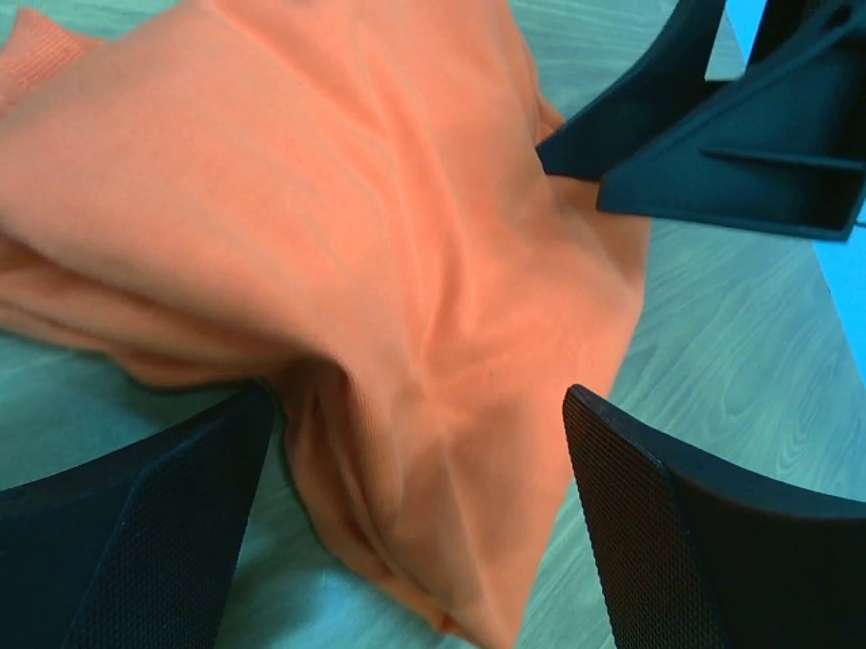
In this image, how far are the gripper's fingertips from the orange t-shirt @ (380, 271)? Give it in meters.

0.04m

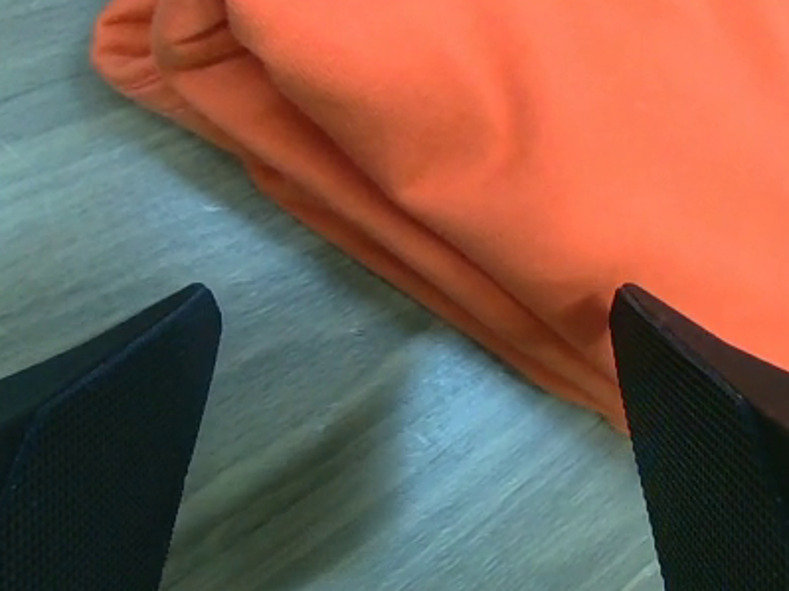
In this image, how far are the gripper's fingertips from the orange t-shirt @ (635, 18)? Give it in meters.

0.08m

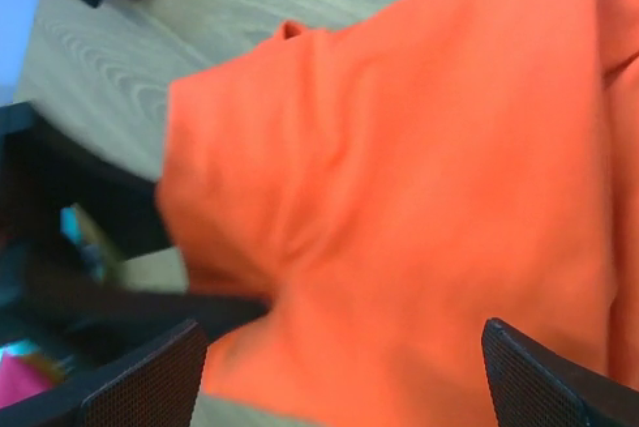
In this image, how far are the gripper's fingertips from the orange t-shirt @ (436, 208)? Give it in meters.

0.08m

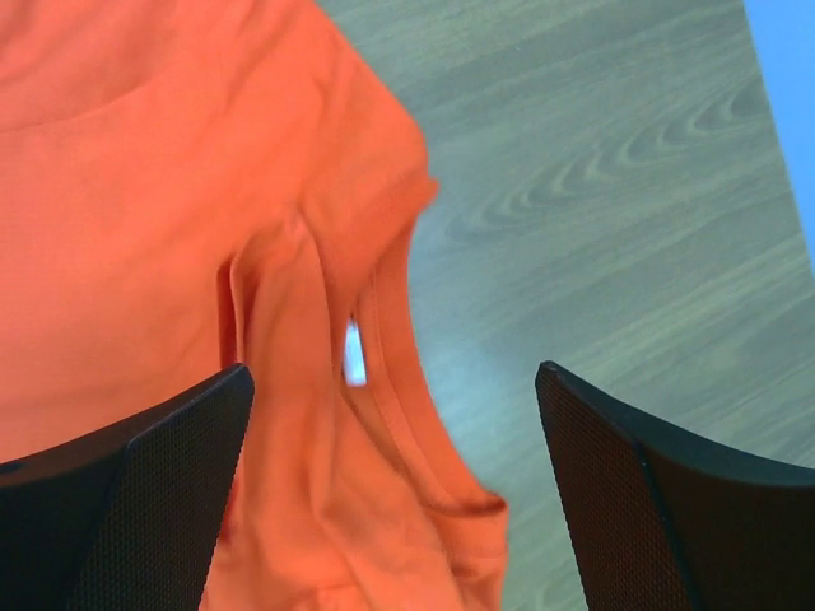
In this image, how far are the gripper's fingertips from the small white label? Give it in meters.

0.10m

